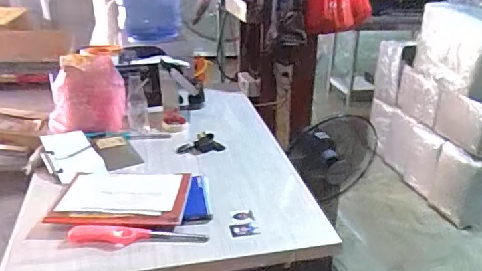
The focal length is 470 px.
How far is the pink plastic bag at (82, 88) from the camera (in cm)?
136.9
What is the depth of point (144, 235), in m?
0.949
